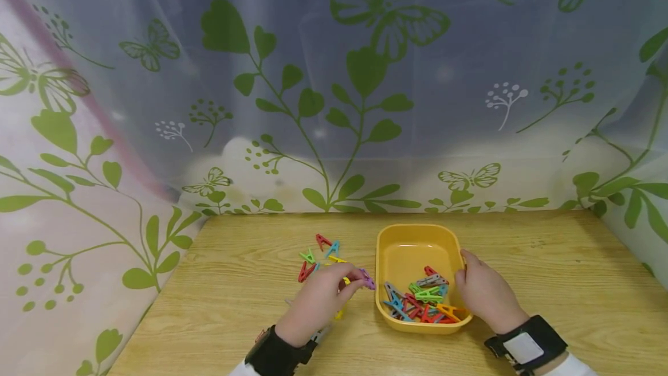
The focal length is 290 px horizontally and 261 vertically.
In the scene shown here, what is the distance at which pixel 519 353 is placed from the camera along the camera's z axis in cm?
37.3

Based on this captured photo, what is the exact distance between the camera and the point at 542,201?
2.009ft

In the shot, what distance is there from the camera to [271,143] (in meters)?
0.600

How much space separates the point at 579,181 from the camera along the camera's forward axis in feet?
1.976

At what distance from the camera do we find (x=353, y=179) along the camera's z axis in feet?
2.082

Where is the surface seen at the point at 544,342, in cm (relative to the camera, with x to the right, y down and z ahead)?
(27.8, 22.6, 37.2)

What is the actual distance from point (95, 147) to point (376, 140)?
1.775 feet

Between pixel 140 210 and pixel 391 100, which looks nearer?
pixel 391 100

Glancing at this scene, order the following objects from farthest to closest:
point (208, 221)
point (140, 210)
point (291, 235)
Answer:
point (208, 221)
point (291, 235)
point (140, 210)

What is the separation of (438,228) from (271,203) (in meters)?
0.415

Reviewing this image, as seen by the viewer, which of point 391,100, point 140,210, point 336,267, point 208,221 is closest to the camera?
point 336,267

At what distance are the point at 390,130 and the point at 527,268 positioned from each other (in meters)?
0.415

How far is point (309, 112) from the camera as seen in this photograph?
1.765 feet

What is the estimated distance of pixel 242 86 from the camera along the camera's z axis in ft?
1.714

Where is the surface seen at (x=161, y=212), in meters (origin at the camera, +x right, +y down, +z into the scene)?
(-0.384, 0.061, 0.648)

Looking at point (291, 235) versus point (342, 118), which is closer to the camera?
point (342, 118)

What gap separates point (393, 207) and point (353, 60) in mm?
383

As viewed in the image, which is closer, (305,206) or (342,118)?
(342,118)

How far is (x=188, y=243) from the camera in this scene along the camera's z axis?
0.740m

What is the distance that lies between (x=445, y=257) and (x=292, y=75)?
0.497m

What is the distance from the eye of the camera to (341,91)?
1.621 feet

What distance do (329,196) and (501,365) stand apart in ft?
1.531

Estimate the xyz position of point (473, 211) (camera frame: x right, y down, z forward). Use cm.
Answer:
(34.2, 6.3, 70.0)
